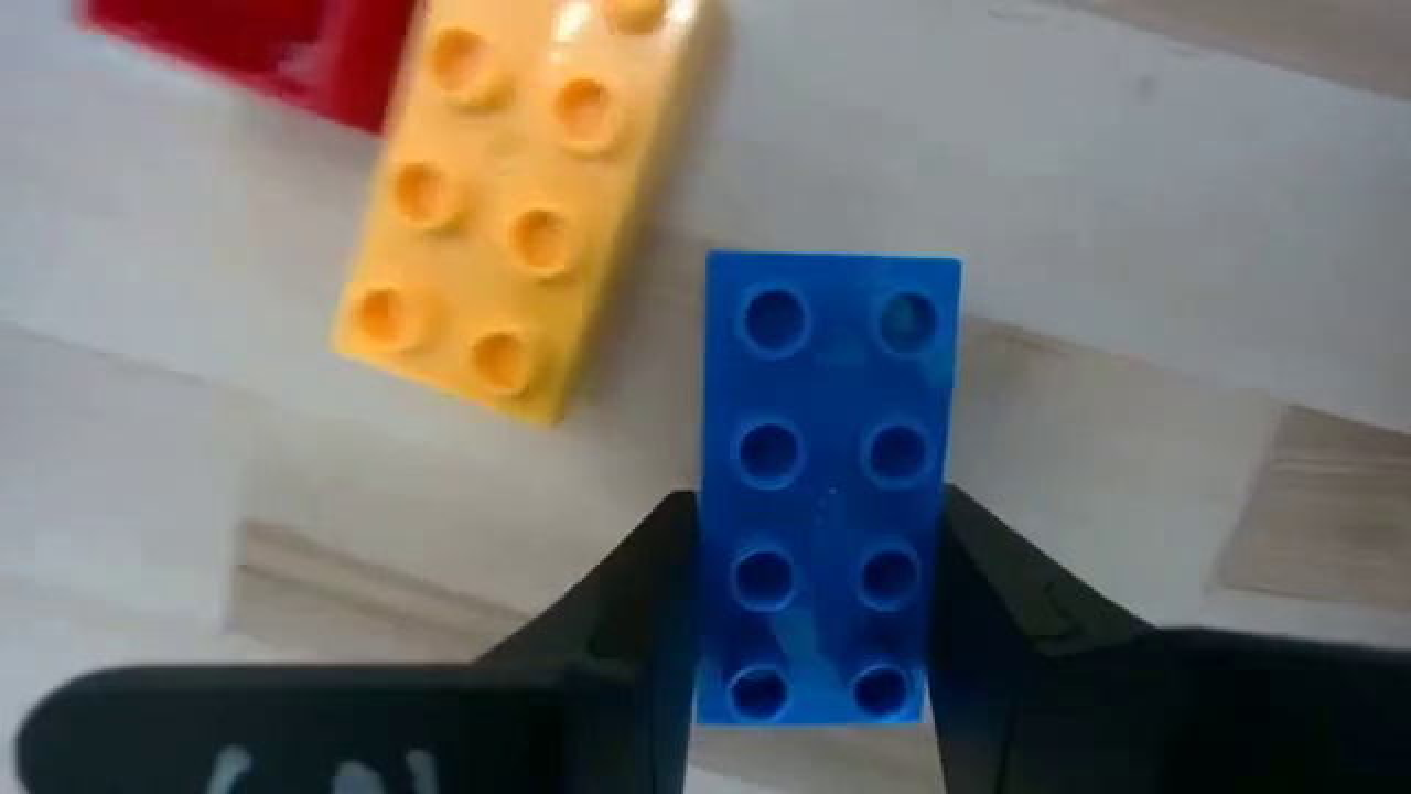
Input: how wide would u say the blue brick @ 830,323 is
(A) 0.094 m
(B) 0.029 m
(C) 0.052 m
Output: B
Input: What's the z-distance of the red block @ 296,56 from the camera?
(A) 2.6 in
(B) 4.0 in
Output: B
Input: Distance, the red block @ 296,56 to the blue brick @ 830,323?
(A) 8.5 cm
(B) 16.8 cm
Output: A
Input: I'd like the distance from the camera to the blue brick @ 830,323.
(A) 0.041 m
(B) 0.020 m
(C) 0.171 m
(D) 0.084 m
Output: D
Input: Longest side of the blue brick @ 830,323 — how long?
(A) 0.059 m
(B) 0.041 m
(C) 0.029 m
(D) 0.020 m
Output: A
